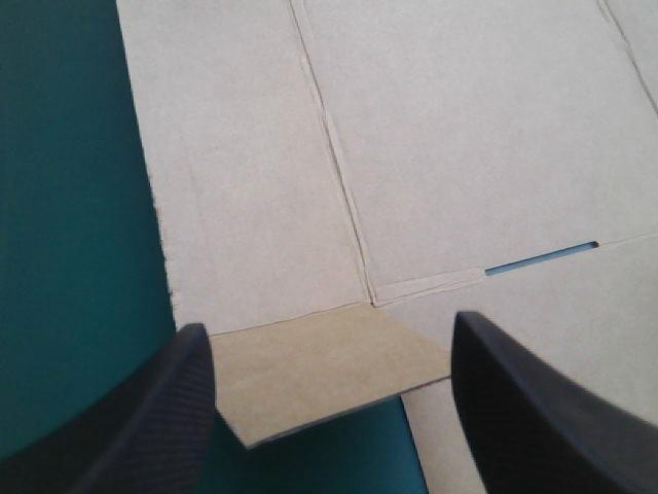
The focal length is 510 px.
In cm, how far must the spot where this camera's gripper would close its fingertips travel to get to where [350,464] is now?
14.7

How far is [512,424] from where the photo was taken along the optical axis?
86 millimetres

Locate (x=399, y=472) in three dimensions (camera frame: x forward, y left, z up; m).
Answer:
(0.238, -0.034, -0.117)

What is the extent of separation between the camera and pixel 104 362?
0.850ft

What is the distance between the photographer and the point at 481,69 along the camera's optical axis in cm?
29.1

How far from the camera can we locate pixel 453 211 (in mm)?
269

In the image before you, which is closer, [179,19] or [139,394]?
[139,394]

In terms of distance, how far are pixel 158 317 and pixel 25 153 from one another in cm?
12.5

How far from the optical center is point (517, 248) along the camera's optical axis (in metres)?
0.262

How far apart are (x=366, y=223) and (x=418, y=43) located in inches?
4.45

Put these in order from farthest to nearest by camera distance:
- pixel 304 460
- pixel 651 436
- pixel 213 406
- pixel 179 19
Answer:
pixel 179 19 → pixel 304 460 → pixel 213 406 → pixel 651 436

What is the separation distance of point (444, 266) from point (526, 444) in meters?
0.185

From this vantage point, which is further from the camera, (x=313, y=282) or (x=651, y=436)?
(x=313, y=282)

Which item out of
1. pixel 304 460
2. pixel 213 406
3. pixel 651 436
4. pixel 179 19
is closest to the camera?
pixel 651 436

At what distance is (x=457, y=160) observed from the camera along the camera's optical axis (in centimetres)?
27.7

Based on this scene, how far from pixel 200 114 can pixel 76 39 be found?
0.095 metres

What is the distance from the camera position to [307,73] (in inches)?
11.65

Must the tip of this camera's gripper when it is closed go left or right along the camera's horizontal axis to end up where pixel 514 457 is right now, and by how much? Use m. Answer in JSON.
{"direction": "right", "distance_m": 0.030}

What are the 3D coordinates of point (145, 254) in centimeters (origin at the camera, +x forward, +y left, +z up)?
(27.2, 9.6, -1.8)

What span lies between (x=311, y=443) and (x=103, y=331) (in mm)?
119

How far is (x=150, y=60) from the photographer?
0.987 ft

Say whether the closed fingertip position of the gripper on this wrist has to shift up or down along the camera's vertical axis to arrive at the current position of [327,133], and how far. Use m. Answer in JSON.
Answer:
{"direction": "up", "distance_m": 0.081}

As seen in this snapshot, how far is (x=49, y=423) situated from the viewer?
25.3 centimetres

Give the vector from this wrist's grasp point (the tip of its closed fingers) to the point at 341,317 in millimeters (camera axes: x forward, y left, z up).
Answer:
(126, -6, -15)

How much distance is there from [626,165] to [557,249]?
60 millimetres

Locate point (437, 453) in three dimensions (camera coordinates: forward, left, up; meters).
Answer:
(0.240, -0.052, -0.108)

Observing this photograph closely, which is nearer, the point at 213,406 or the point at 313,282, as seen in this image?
the point at 213,406
